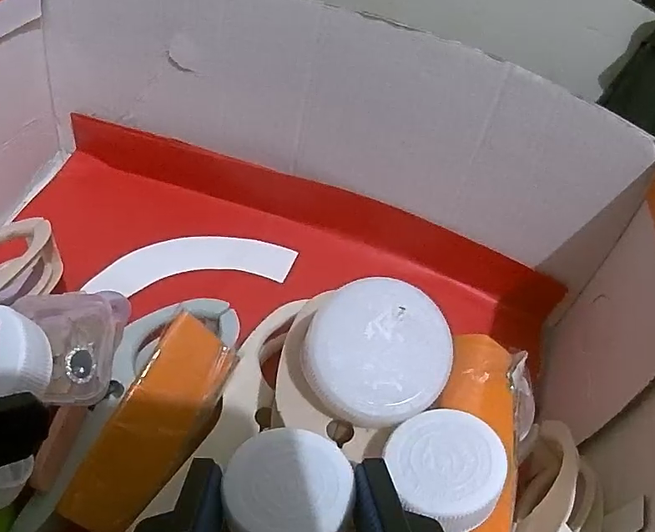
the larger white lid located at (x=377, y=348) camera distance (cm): 13
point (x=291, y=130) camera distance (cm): 21
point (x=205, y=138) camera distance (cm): 23
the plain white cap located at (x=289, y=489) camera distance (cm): 11
